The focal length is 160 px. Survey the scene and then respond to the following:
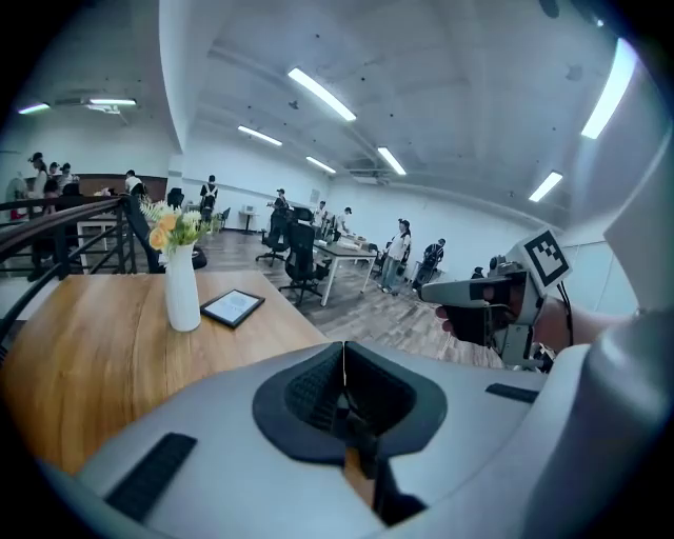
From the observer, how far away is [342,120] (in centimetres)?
290.3

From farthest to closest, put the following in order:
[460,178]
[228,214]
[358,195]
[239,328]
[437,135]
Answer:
[358,195]
[228,214]
[460,178]
[437,135]
[239,328]

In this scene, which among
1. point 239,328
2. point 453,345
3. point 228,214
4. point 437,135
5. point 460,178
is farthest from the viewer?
point 228,214

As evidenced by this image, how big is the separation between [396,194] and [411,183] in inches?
26.33

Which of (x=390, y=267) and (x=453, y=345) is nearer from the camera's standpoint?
(x=453, y=345)

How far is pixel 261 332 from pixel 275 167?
19.769ft

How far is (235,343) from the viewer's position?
36.6cm

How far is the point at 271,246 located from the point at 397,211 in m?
4.09

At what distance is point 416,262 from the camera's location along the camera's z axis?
4.35m

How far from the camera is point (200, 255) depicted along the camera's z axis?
1.39 m

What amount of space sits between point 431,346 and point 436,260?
219.6 centimetres

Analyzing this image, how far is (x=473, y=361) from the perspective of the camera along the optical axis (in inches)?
62.31

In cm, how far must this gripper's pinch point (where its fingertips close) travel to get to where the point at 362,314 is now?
225.0

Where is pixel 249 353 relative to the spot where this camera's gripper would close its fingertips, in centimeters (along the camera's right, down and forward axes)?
(-24.3, 17.4, 24.6)

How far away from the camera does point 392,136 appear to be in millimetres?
3186

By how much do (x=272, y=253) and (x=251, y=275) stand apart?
274.4cm

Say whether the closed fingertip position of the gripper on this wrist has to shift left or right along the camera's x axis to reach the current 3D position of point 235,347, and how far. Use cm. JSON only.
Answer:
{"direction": "left", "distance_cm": 28.3}

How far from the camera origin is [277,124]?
3345mm

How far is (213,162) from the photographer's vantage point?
3.47m

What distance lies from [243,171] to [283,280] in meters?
4.28

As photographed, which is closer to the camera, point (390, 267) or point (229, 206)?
point (390, 267)

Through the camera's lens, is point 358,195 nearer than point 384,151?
No

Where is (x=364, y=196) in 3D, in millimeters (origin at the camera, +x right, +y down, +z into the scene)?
(985, -2623, 5543)

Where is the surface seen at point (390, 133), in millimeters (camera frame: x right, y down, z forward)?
(1263, -3267, 3082)

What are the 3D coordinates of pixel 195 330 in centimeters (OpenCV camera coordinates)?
(-40.8, 18.1, 34.4)

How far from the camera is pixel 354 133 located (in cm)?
335.0

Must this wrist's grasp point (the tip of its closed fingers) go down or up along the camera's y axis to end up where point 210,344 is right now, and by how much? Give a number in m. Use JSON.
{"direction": "down", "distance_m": 0.152}
